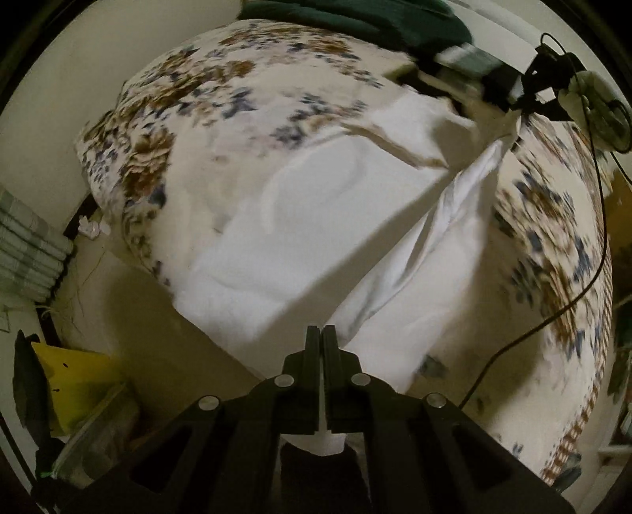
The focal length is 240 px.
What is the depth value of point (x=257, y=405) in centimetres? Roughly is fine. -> 7 centimeters.
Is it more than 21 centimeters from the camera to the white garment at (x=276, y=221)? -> Yes.
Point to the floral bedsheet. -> (x=166, y=131)
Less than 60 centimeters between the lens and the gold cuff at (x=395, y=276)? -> Not visible.
